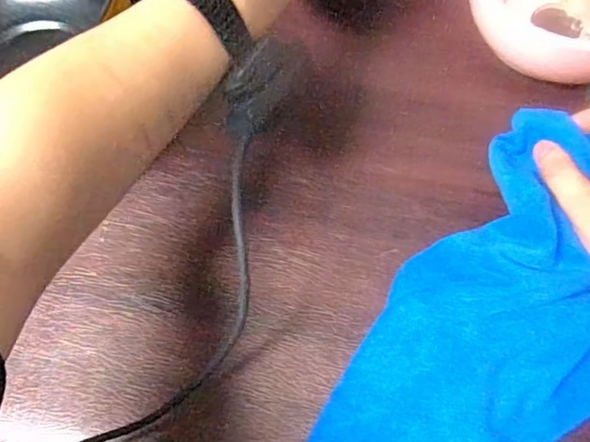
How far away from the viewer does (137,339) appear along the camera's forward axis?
15.12 inches

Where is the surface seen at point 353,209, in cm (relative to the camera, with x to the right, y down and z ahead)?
(4.5, -0.9, 39.8)

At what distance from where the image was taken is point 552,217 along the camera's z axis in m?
0.300

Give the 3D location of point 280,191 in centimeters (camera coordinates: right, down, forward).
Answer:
(-0.9, -2.2, 40.7)

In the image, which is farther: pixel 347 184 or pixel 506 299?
pixel 347 184

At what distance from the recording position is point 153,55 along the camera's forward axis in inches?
11.09

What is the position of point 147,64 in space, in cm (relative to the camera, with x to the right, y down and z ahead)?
(-7.0, -7.6, 28.0)

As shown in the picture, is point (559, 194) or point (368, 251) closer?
point (559, 194)

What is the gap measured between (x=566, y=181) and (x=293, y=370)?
0.210 meters

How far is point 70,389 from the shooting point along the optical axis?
1.224 ft

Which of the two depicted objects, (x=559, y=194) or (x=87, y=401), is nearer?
(x=559, y=194)

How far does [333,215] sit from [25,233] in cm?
20.4

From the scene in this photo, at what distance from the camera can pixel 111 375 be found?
0.374 metres

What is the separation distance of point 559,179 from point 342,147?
168 millimetres

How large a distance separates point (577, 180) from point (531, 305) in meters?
0.079

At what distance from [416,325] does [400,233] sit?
8.2cm

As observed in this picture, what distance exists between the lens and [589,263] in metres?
0.295

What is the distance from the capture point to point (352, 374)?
0.330 meters

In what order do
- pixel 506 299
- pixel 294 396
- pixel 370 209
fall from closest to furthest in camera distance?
pixel 506 299 < pixel 294 396 < pixel 370 209

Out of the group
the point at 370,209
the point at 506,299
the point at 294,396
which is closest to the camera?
the point at 506,299

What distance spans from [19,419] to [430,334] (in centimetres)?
26.6

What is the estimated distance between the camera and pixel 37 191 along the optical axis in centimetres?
25.5

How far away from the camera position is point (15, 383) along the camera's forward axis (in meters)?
0.386
